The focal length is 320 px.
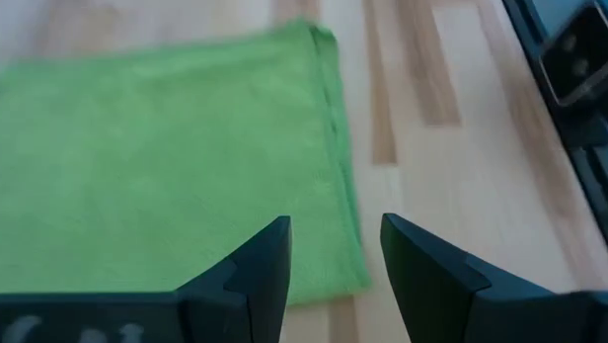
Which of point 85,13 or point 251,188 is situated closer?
point 251,188

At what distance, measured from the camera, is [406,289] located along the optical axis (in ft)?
0.28

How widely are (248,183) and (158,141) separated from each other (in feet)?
0.24

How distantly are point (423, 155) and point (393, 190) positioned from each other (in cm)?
3.1

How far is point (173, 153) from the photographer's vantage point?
0.697 feet

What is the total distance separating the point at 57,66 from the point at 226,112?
0.16 meters

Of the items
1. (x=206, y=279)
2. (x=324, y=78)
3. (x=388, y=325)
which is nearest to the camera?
(x=206, y=279)

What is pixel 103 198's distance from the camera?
201mm

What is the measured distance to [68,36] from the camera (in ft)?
0.92

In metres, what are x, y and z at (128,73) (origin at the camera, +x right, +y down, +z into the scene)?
(-0.139, -0.077, 0.252)

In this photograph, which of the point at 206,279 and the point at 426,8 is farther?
the point at 426,8

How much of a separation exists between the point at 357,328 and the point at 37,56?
33.0 cm

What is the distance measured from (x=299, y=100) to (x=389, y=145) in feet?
0.23

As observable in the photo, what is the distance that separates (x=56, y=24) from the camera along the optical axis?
11.42 inches

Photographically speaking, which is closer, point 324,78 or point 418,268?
point 418,268

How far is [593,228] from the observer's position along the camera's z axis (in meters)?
0.17

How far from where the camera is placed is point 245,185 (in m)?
0.20

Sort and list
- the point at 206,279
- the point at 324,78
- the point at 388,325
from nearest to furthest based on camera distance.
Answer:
the point at 206,279 < the point at 388,325 < the point at 324,78

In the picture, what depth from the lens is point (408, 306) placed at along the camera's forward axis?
0.276 feet

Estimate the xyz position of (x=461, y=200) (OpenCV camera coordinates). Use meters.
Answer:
(0.090, 0.016, 0.182)

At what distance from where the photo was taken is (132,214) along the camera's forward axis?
0.19 metres

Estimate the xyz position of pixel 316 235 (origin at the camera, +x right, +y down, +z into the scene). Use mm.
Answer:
(7, 36, 178)

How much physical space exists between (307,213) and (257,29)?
0.17m
